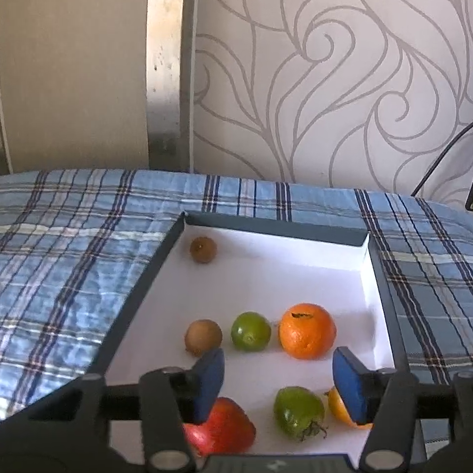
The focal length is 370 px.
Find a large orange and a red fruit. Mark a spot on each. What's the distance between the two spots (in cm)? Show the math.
Large orange: pixel (307, 331), depth ~ 22.7 cm
Red fruit: pixel (226, 428), depth ~ 16.2 cm
Offset across the image ~ 5.7 cm
Depth offset = 22.7 - 16.2 = 6.5 cm
Total distance = sqrt(offset across the image**2 + depth offset**2) = sqrt(5.7**2 + 6.5**2) = 8.6 cm
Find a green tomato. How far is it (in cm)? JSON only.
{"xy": [298, 411], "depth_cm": 18.1}
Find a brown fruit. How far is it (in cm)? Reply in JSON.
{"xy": [204, 249], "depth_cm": 31.3}
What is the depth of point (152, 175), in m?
0.419
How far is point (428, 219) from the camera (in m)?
0.422
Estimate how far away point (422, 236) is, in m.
0.393
